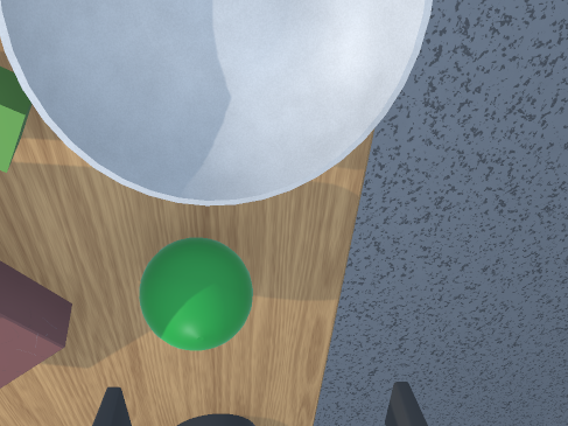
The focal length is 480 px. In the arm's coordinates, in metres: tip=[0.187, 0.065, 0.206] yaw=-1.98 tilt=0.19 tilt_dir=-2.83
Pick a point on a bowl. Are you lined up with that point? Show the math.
Bowl: at (212, 78)
Going straight down, the gripper lands at: (217, 165)
Error right in the image: about 0.001 m
Error up in the image: about 0.034 m
Image right, in the arm's axes = (cos(yaw), sin(yaw)) = (cos(-1.98), sin(-1.98)) = (-0.398, -0.917)
Image up, in the arm's axes = (-sin(yaw), cos(yaw)) = (0.917, -0.398)
Move = error right * image right + error up * image up = 0.001 * (-0.398, -0.917) + 0.034 * (0.917, -0.398) = (0.031, -0.014) m
New position = tip + move = (0.187, 0.065) + (0.031, -0.014) = (0.218, 0.051) m
Length of the move = sqrt(0.031^2 + (-0.014)^2) = 0.034 m
Lined up (within 0.02 m)? 0.034 >= 0.02, so no
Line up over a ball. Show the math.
Ball: at (196, 293)
Going straight down, the gripper lands at: (217, 165)
Error right in the image: about -0.018 m
Error up in the image: about -0.056 m
Image right, in the arm's axes = (cos(yaw), sin(yaw)) = (cos(-1.98), sin(-1.98)) = (-0.398, -0.917)
Image up, in the arm's axes = (-sin(yaw), cos(yaw)) = (0.917, -0.398)
Move = error right * image right + error up * image up = -0.018 * (-0.398, -0.917) + (-0.056) * (0.917, -0.398) = (-0.044, 0.039) m
New position = tip + move = (0.187, 0.065) + (-0.044, 0.039) = (0.143, 0.104) m
Length of the move = sqrt((-0.044)^2 + 0.039^2) = 0.059 m
Lined up to begin with (within 0.02 m)? 0.059 >= 0.02, so no
